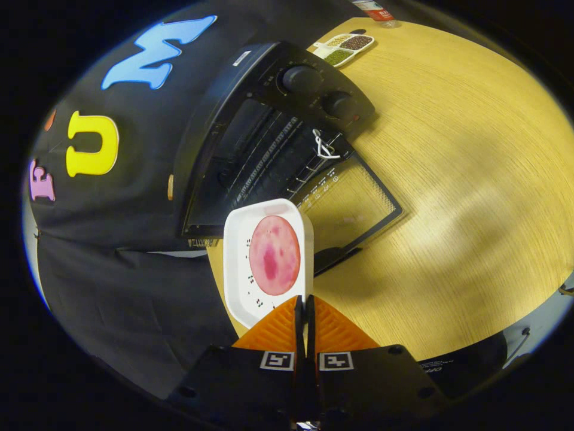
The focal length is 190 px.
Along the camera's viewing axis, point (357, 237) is 0.237m out.
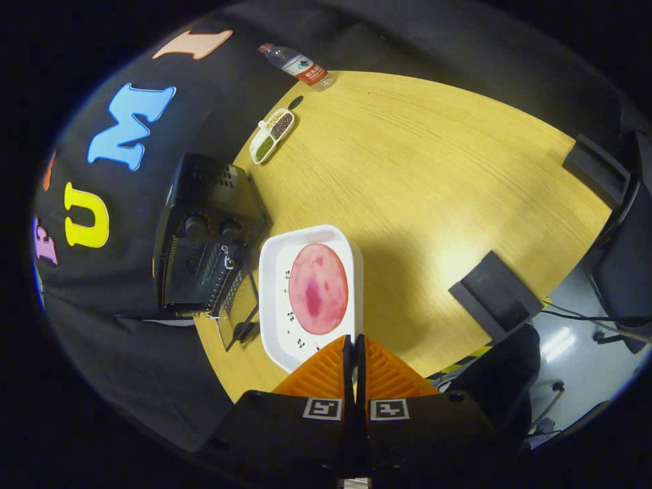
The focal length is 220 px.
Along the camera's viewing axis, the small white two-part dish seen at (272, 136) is 0.468m out.
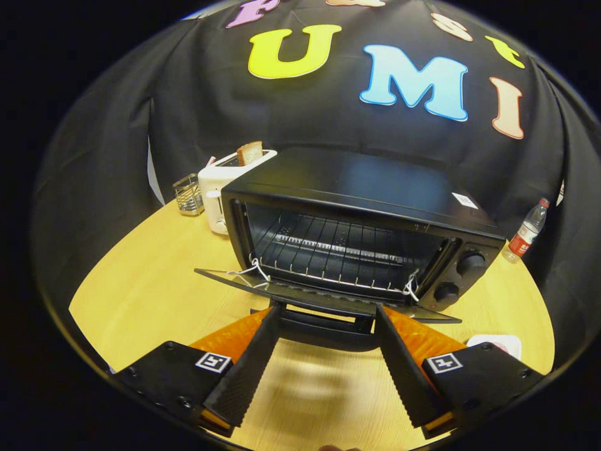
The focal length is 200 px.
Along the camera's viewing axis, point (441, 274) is 0.189m out.
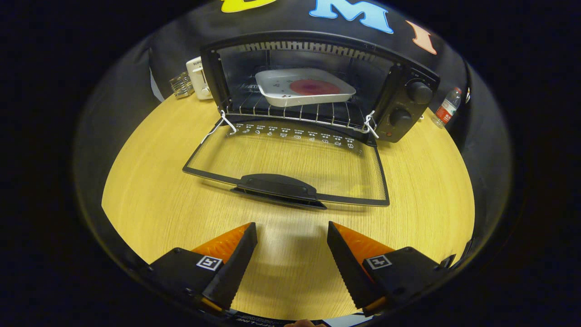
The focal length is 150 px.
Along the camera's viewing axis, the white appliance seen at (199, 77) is 0.228m out.
